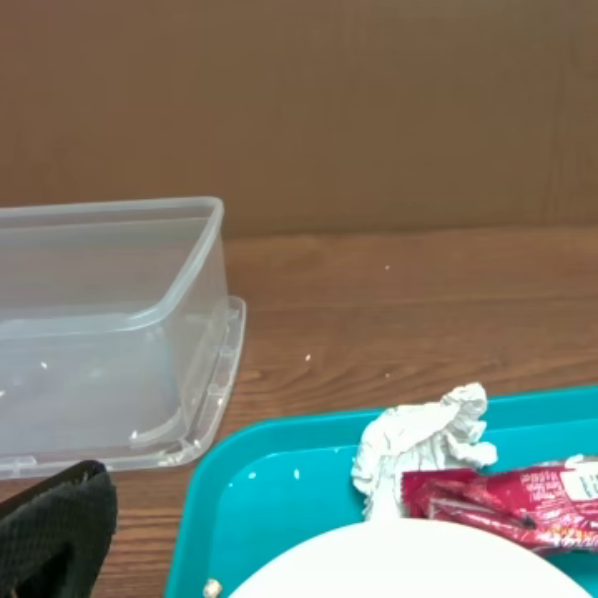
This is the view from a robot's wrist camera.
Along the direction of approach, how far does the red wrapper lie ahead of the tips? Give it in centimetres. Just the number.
12.9
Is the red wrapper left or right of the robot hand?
right
